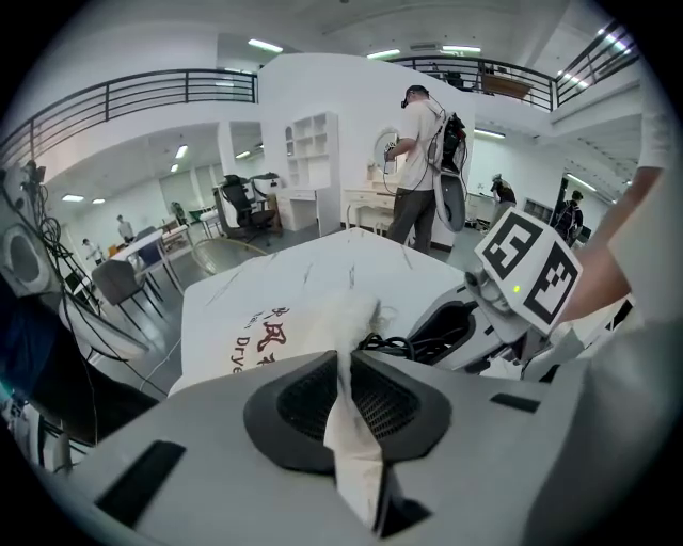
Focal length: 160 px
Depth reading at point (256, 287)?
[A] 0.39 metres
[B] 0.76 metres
A
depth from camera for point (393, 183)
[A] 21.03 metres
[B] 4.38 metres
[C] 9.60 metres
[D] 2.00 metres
D
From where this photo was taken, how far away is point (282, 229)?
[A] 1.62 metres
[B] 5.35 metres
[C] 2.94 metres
C
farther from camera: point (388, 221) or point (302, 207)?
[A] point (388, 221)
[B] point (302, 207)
B
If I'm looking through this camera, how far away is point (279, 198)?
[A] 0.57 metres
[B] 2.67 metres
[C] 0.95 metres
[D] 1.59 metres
B
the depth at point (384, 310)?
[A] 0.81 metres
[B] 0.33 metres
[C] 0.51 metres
B
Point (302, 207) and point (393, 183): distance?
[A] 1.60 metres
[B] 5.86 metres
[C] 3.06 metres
A
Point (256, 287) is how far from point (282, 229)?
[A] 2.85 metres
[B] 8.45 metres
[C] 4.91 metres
A
